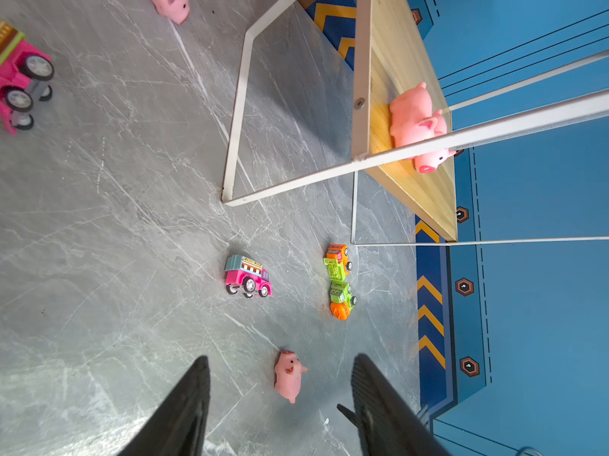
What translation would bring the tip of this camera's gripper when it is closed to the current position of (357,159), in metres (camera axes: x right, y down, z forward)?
(0.041, -0.090, 0.070)

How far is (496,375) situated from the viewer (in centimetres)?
70.8

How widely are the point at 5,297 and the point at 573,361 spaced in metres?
0.96

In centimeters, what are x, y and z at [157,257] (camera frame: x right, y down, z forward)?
(-12.7, 2.3, 20.9)

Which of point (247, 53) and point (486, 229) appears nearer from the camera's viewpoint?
point (247, 53)

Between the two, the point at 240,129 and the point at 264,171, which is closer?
the point at 240,129

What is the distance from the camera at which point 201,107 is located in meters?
0.25

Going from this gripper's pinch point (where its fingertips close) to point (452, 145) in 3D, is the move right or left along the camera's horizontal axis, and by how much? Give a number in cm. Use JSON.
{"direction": "right", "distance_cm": 8.5}

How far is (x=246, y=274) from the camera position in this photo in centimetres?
25.1

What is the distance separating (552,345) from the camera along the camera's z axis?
26.06 inches

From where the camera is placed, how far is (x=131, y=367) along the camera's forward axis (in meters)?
0.19

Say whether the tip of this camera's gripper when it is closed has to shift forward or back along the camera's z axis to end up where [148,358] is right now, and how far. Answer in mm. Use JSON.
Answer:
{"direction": "forward", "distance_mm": 105}

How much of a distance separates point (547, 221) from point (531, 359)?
32.1cm

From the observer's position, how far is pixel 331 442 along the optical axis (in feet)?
1.29

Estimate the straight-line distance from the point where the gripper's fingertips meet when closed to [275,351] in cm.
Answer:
23.8

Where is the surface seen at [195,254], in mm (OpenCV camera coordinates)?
(-105, 23, 237)

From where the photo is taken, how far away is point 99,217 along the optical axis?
0.583ft

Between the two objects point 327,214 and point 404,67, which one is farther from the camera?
point 327,214

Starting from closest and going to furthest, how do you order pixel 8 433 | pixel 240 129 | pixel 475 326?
pixel 8 433, pixel 240 129, pixel 475 326

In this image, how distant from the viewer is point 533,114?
0.382 ft

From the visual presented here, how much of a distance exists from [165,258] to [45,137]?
0.368 feet

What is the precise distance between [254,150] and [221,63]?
93 mm

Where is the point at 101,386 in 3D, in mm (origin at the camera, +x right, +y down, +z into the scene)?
(-147, 107, 174)

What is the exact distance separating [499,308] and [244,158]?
0.77 meters

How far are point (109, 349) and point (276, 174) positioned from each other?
0.24m

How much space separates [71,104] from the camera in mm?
167

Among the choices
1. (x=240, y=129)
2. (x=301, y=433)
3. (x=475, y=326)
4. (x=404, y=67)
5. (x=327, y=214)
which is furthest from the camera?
(x=475, y=326)
